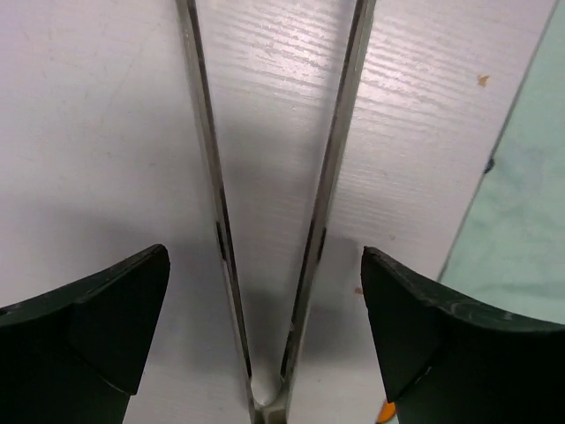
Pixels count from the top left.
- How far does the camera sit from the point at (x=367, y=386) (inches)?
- 7.2 inches
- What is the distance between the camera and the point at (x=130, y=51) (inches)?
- 5.4 inches
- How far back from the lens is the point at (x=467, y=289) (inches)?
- 6.6 inches
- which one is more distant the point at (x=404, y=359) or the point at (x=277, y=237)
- the point at (x=277, y=237)
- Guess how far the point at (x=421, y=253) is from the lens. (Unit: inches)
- 6.4 inches
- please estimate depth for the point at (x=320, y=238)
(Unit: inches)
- 6.3 inches
